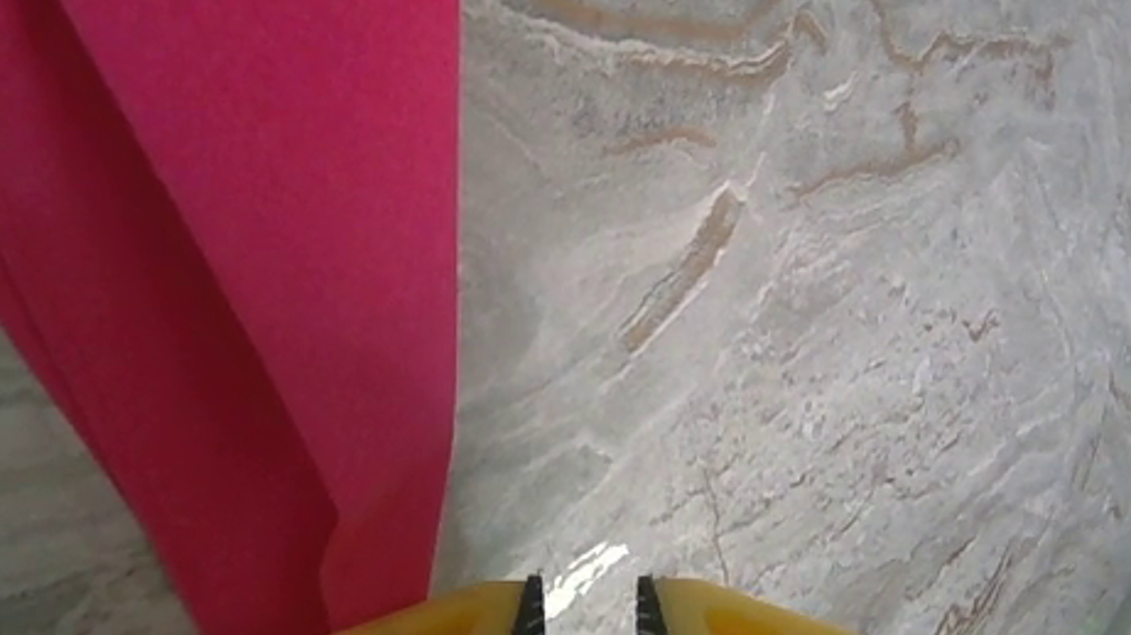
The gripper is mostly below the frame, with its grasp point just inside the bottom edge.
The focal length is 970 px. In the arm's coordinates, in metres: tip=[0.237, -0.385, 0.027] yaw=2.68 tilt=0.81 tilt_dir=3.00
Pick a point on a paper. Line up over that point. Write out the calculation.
Paper: pixel (197, 121)
Spot straight below the gripper: (503, 581)
Error right in the image ≈ -0.030 m
Error up in the image ≈ 0.050 m
Image right, in the arm's axes = (cos(yaw), sin(yaw)) = (cos(2.68), sin(2.68)) = (-0.895, 0.445)
Image up, in the arm's axes = (-sin(yaw), cos(yaw)) = (-0.445, -0.895)
Move = error right · image right + error up · image up = -0.030 · (-0.895, 0.445) + 0.050 · (-0.445, -0.895) = (0.005, -0.058) m
Goal = tip + move = (0.237, -0.385) + (0.005, -0.058) = (0.242, -0.443) m
Distance to move = √(0.005² + (-0.058)²) = 0.058 m
Lined up to begin with (within 0.02 m)? 0.058 ≥ 0.02, so no
